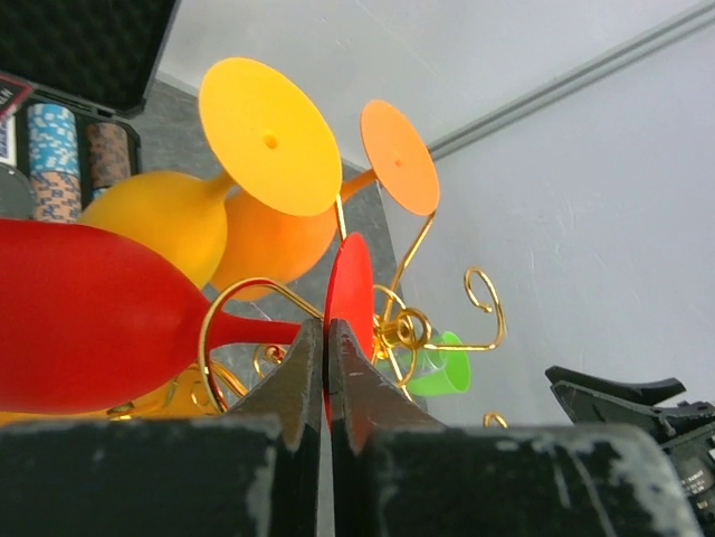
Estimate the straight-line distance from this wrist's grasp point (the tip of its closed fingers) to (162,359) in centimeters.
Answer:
6.5

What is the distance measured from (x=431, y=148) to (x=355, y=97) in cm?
24.3

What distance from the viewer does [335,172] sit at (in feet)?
0.736

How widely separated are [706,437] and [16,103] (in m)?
0.635

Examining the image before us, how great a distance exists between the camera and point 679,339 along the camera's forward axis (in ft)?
2.356

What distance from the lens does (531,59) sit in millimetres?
788

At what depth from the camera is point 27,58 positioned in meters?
0.418

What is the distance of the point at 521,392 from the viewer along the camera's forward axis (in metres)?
0.841

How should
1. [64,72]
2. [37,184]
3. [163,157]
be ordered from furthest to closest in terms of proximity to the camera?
[163,157], [64,72], [37,184]

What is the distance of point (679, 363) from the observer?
715mm

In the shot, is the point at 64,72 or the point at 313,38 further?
the point at 313,38

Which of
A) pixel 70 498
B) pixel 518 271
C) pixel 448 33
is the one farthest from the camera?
pixel 518 271

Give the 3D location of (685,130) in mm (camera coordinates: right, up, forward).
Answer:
(495, 209, 746)

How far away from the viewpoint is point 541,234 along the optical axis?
2.803 feet

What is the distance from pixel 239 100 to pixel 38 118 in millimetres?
318

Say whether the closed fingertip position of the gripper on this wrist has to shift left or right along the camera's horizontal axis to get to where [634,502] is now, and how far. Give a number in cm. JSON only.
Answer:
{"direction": "right", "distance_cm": 2.6}

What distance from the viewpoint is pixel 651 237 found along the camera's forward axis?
75.5 centimetres

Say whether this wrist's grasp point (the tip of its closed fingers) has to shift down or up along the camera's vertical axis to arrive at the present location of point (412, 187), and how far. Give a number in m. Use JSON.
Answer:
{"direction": "up", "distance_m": 0.068}

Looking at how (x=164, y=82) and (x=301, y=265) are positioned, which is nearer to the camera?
(x=301, y=265)

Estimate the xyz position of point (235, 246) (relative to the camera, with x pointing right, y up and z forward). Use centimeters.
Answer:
(-8.5, 1.5, 33.1)

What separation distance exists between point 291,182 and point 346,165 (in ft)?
2.489

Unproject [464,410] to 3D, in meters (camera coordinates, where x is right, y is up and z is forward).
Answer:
(0.196, -0.260, 0.897)

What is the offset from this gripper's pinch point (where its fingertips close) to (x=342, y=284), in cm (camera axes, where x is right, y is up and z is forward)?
(0.3, 1.4, 1.5)

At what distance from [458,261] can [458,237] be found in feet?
0.151

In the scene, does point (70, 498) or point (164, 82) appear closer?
point (70, 498)

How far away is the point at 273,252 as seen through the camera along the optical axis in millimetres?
326

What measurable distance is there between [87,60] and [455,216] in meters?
0.682
